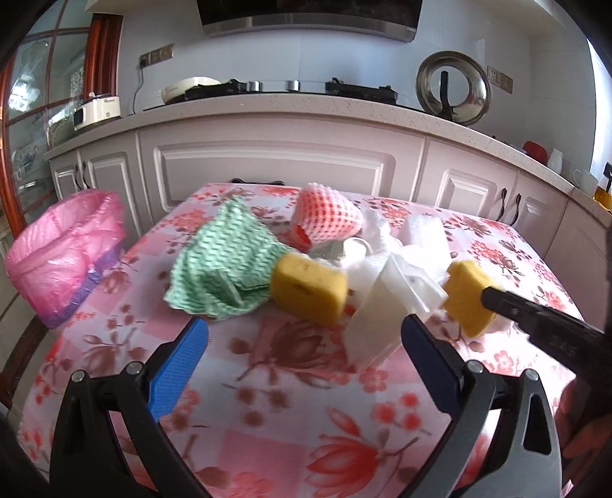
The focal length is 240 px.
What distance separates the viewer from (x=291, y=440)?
0.404 ft

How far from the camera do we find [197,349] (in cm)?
9.6

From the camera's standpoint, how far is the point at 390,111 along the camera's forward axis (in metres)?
0.379

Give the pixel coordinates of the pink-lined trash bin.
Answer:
(65, 256)

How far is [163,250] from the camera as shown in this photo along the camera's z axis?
289 mm

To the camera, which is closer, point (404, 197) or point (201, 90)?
point (404, 197)

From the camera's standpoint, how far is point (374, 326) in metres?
0.152

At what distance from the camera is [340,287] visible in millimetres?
179

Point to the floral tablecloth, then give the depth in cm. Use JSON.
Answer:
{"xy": [267, 402], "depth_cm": 14.6}

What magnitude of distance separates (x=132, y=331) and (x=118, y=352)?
0.028m

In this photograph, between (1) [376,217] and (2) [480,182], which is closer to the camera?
(1) [376,217]

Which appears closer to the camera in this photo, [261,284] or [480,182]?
[261,284]

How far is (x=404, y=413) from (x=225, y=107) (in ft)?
1.855

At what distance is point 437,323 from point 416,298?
0.123m

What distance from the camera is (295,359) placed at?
7.06 inches

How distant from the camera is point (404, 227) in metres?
0.285

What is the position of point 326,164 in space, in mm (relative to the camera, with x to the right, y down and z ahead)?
(47, -192, 491)

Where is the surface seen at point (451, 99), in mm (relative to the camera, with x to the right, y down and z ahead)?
(499, -519, 564)

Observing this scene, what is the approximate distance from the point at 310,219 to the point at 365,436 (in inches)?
8.97
